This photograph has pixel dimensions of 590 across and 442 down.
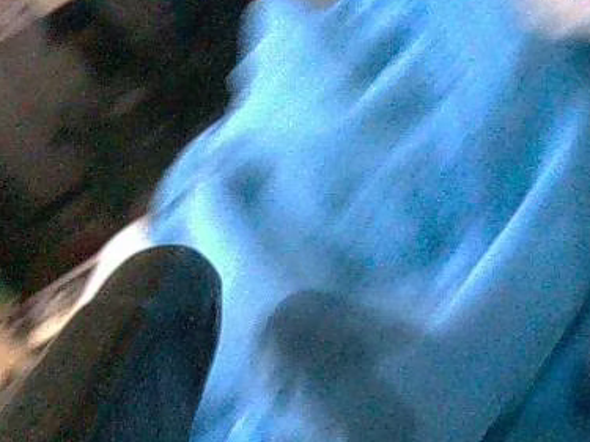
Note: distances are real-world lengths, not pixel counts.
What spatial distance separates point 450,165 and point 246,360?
0.185 ft

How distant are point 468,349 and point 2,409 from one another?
6.6 cm

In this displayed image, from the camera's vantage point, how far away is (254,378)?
0.409 ft

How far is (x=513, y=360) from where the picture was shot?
99 millimetres

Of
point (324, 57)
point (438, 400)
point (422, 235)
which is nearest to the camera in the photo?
point (438, 400)

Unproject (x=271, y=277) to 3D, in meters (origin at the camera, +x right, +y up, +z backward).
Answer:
(-0.005, -0.012, -0.139)

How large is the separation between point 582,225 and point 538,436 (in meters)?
0.04

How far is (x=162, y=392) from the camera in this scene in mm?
79

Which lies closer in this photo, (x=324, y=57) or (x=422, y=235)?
(x=422, y=235)

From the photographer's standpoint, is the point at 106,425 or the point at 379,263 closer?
the point at 106,425

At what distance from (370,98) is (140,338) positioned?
0.10 meters

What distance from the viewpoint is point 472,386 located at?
0.322ft

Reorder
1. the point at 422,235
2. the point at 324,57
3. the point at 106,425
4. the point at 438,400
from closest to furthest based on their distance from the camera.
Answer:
the point at 106,425, the point at 438,400, the point at 422,235, the point at 324,57

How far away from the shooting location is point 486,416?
0.318 feet

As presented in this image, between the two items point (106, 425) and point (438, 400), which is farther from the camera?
point (438, 400)

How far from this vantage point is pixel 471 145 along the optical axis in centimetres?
11.9

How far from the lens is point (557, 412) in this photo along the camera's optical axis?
0.329ft

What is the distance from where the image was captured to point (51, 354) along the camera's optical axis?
0.07 meters

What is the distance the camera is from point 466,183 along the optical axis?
0.12 metres

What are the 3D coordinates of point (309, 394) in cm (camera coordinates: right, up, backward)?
(0.3, -3.0, -10.9)

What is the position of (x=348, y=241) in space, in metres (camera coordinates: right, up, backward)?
(0.011, -0.004, -0.133)

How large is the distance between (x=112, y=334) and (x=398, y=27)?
11.7 centimetres

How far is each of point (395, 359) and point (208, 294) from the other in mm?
32
